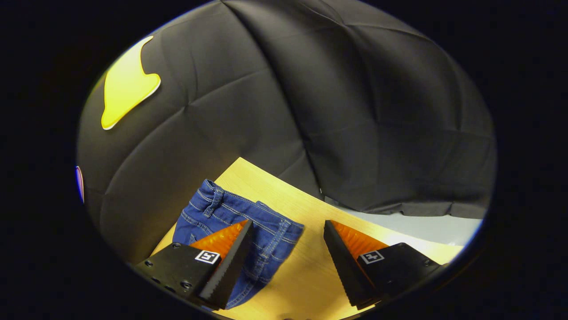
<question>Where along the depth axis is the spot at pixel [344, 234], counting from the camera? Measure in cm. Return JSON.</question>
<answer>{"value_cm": 10.0}</answer>
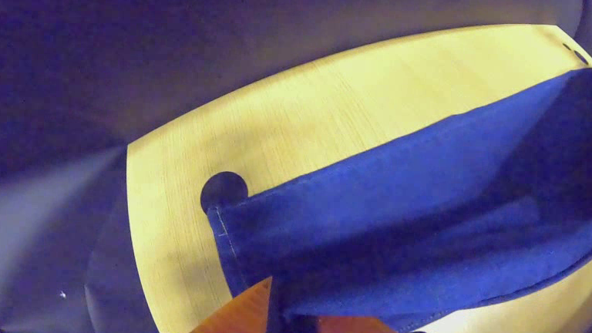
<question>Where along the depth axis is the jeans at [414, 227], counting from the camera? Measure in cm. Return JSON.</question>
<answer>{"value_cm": 19.5}</answer>
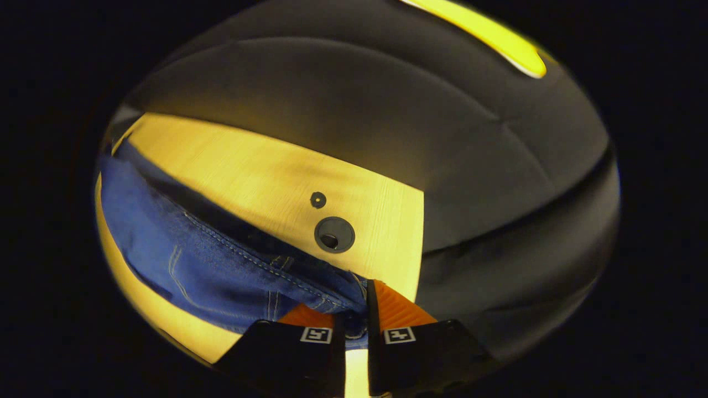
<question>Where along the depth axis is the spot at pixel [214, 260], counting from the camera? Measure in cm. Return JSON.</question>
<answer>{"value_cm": 10.4}</answer>
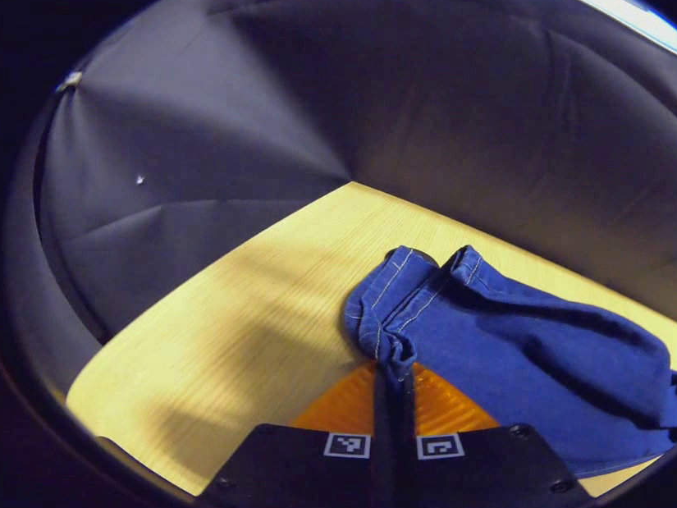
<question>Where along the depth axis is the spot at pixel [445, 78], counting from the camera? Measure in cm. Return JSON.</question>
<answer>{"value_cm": 19.0}</answer>
